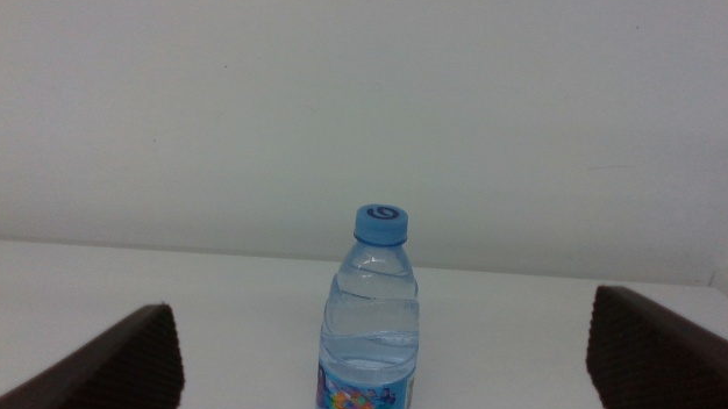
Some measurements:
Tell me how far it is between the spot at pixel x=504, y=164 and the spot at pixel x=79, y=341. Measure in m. 0.480
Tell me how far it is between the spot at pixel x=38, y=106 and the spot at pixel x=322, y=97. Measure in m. 0.322
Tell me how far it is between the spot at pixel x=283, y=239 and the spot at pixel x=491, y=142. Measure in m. 0.282
